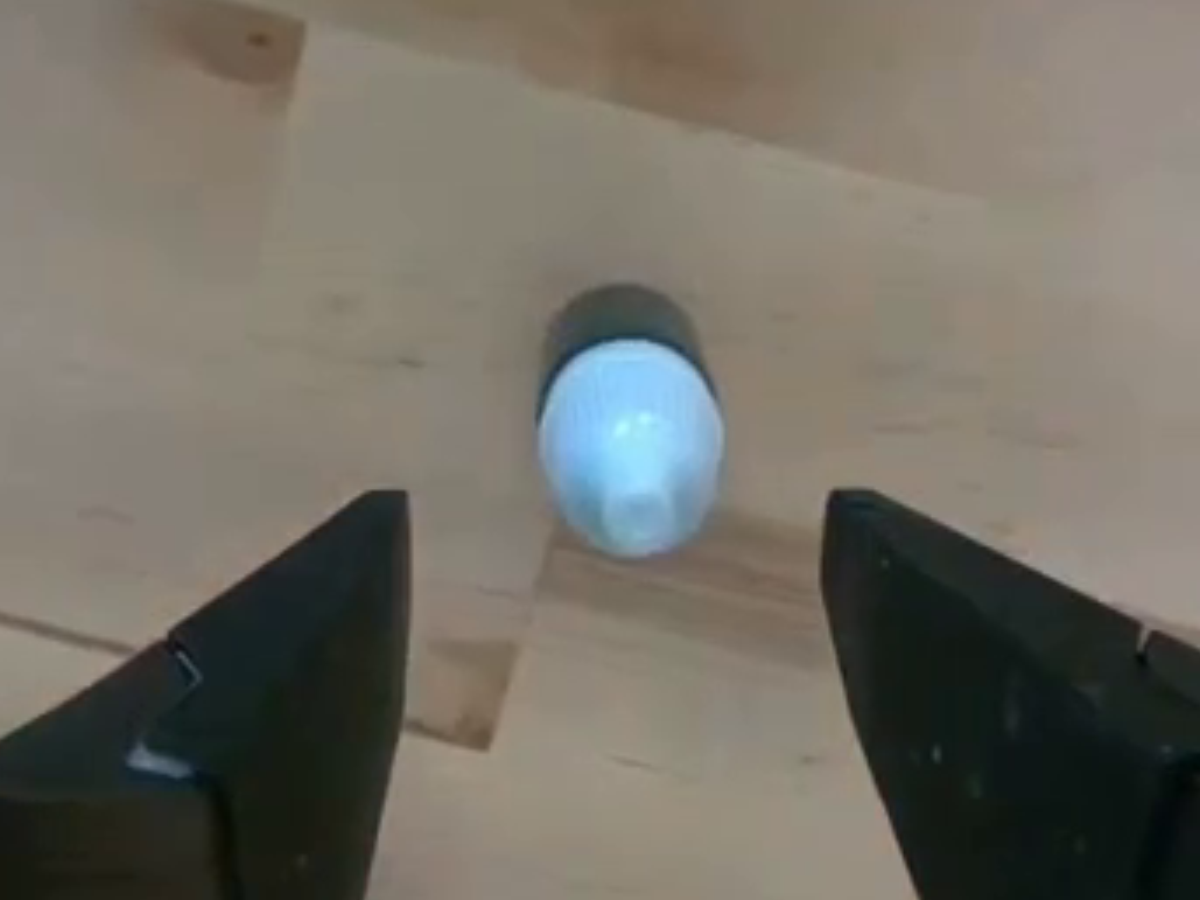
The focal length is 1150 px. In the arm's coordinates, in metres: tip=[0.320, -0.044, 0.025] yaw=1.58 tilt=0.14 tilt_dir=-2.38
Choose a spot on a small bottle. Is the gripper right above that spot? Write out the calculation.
Small bottle: at (624, 421)
Going straight down, the gripper lands at: (641, 556)
Offset right in the picture ≈ -0.002 m
Offset up in the picture ≈ 0.013 m
Picture right, in the arm's axes = (cos(yaw), sin(yaw)) = (cos(1.58), sin(1.58)) = (-0.009, 1.000)
Picture up, in the arm's axes = (-sin(yaw), cos(yaw)) = (-1.000, -0.009)
Move = offset right · picture right + offset up · picture up = -0.002 · (-0.009, 1.000) + 0.013 · (-1.000, -0.009) = (-0.013, -0.002) m
Target = tip + move = (0.320, -0.044) + (-0.013, -0.002) = (0.307, -0.046) m
Length of the move = √((-0.013)² + (-0.002)²) = 0.013 m
Lined up (within 0.02 m)? 0.013 < 0.02, so yes
